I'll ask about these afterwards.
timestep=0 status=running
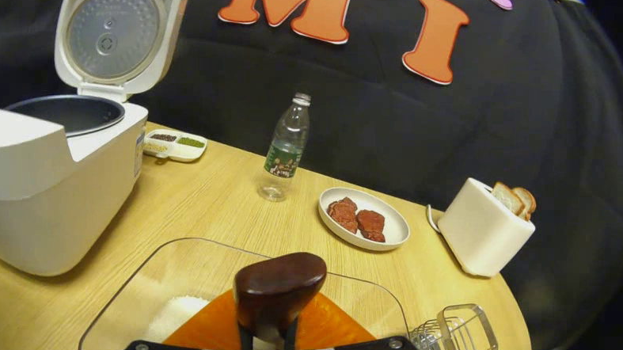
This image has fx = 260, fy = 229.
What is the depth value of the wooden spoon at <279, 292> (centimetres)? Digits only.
7.7
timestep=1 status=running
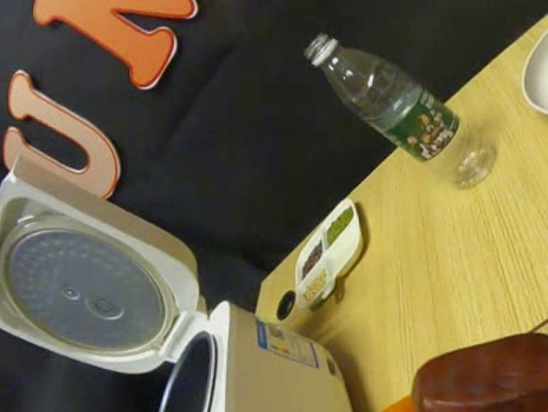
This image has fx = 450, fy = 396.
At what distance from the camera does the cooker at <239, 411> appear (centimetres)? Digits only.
28.6
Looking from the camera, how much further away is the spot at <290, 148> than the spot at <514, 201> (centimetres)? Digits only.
38.7
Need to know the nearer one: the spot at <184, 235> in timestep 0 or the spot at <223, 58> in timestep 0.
spot at <184, 235> in timestep 0
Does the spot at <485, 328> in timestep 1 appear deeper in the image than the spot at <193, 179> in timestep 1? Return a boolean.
False
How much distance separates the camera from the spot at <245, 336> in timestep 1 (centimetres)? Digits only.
36.2
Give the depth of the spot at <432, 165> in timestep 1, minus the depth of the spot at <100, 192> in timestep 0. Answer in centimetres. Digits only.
20.9
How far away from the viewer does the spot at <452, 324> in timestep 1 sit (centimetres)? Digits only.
33.4
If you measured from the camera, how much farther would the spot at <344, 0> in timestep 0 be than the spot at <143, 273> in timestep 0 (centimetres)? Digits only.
29.0
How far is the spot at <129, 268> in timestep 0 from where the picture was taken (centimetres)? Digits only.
21.6
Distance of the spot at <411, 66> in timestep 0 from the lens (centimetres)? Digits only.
58.5
